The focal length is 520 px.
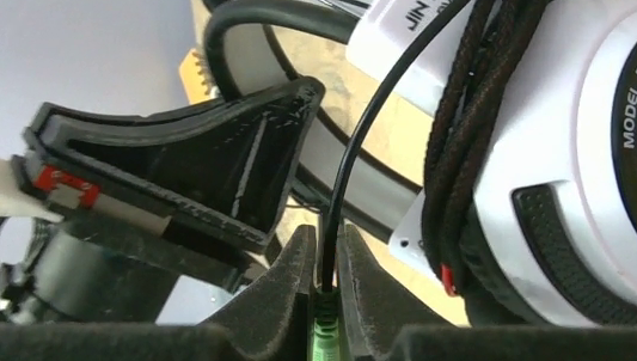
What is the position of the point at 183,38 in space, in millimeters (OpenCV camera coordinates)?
(-181, -190, 700)

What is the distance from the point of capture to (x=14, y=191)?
177 millimetres

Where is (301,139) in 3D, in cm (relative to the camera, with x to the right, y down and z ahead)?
(-0.8, -2.0, 24.9)

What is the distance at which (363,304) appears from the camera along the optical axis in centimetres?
8.8

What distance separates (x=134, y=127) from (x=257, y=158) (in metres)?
0.054

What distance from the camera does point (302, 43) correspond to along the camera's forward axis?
0.458 m

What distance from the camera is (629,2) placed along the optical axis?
0.384ft

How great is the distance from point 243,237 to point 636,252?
15.6 cm

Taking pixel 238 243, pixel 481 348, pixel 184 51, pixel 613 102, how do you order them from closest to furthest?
pixel 481 348 < pixel 613 102 < pixel 238 243 < pixel 184 51

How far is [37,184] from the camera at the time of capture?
0.576 feet

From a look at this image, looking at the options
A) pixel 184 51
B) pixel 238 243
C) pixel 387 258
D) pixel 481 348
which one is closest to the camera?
pixel 481 348

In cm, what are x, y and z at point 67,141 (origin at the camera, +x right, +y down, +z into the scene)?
(-8.8, -1.4, 18.4)

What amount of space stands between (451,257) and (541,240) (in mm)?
28

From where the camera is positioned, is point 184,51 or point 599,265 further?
point 184,51

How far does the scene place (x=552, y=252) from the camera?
120 millimetres

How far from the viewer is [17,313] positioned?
0.202 metres

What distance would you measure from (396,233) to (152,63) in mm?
536

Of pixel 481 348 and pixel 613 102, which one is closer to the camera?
pixel 481 348

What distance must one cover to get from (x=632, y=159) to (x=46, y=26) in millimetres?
651

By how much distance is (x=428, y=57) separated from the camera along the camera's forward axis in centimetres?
12.8

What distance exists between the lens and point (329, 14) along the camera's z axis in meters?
0.145

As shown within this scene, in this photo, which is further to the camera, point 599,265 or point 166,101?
point 166,101

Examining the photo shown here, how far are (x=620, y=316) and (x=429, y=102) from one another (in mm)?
69
